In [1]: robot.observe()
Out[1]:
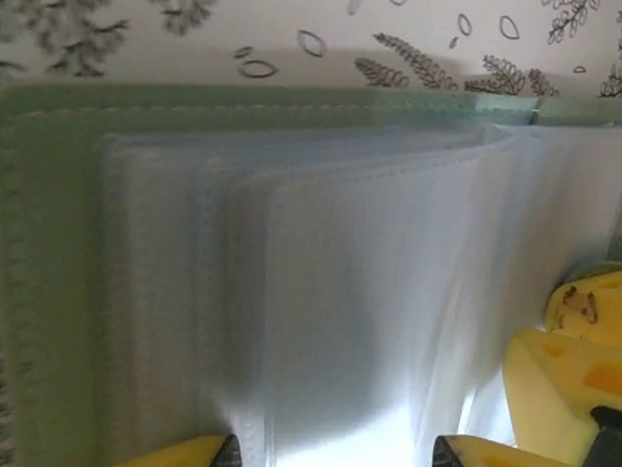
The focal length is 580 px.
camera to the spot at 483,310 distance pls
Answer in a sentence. Along the camera's viewing axis, the spot at 483,310 is 132 mm out.
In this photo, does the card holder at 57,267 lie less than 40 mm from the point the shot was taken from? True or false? false
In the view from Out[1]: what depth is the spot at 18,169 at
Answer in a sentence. The spot at 18,169 lies at roughly 75 mm from the camera.
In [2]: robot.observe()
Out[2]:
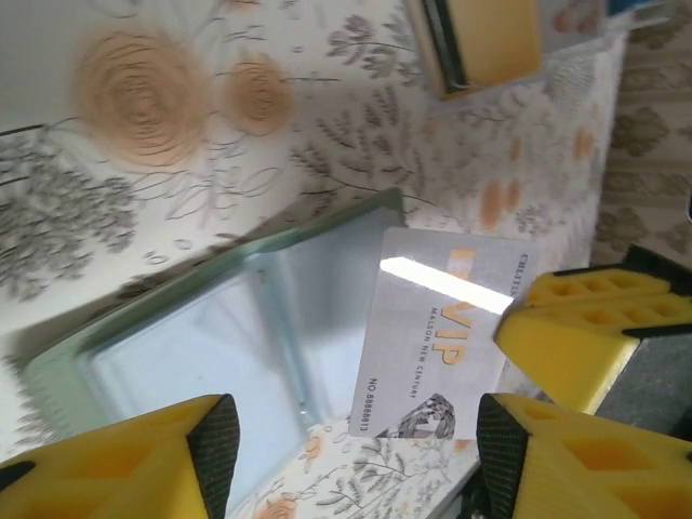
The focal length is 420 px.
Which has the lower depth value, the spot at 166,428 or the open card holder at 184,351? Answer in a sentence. Of the spot at 166,428 and the open card holder at 184,351, the lower depth value goes to the spot at 166,428.
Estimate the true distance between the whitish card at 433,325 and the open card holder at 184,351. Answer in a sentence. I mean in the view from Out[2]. distance from the whitish card at 433,325 to the open card holder at 184,351 is roughly 85 mm
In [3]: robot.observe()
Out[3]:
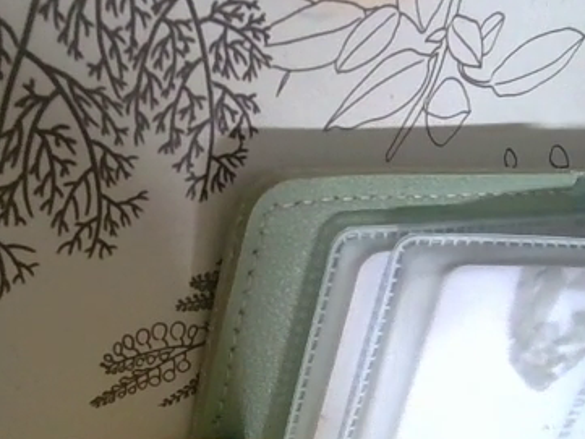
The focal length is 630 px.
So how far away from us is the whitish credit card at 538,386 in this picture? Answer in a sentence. The depth of the whitish credit card at 538,386 is 104 mm.
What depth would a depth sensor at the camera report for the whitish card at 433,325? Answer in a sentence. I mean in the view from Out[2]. The whitish card at 433,325 appears at a camera distance of 145 mm.
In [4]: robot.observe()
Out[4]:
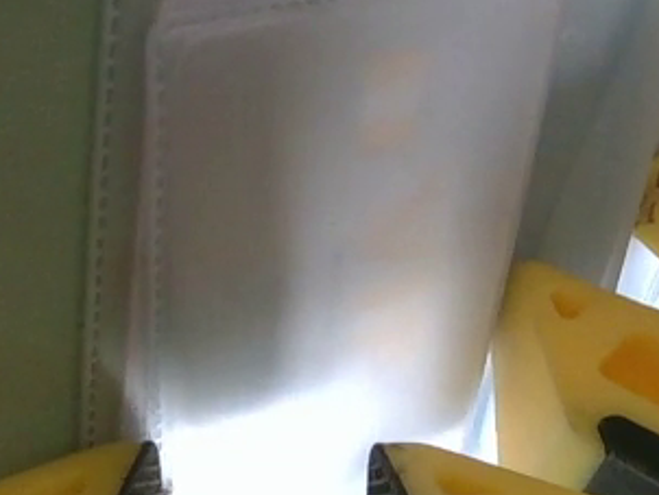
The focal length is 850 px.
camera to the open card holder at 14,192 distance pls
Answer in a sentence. In this image, the depth of the open card holder at 14,192 is roughly 74 mm.
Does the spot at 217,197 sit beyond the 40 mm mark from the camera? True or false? true
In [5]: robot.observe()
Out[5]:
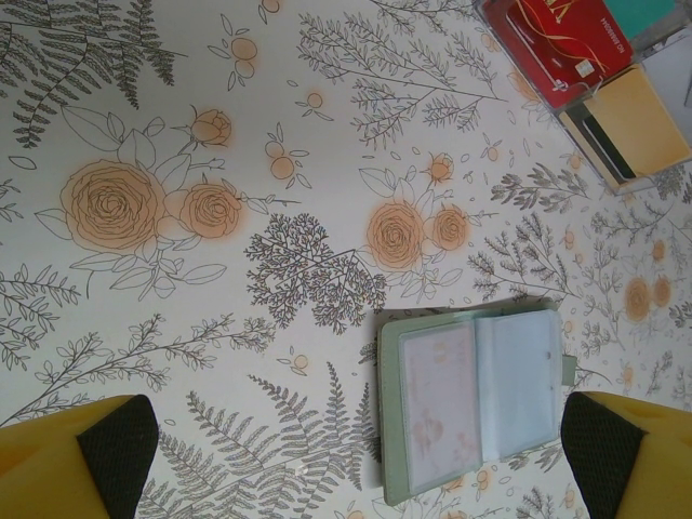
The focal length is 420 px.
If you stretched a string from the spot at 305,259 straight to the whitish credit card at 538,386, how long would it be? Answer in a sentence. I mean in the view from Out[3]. The straight-line distance between the spot at 305,259 and the whitish credit card at 538,386 is 48 mm.
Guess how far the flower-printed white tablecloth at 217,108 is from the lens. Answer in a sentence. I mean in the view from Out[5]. Along the camera's viewing axis, the flower-printed white tablecloth at 217,108 is 203 mm out.
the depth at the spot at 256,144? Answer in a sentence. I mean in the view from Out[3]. The spot at 256,144 lies at roughly 78 mm from the camera.
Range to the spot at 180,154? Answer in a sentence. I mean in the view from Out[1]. From the lens, the spot at 180,154 is about 83 mm away.
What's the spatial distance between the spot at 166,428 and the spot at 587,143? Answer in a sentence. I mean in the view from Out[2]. The direct distance between the spot at 166,428 and the spot at 587,143 works out to 543 mm.
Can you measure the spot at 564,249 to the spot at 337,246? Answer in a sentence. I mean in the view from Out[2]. The distance separating the spot at 564,249 and the spot at 337,246 is roughly 404 mm.
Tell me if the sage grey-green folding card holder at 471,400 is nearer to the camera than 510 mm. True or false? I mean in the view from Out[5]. true
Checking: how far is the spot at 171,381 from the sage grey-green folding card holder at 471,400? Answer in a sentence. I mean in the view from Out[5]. The distance from the spot at 171,381 to the sage grey-green folding card holder at 471,400 is 178 mm.
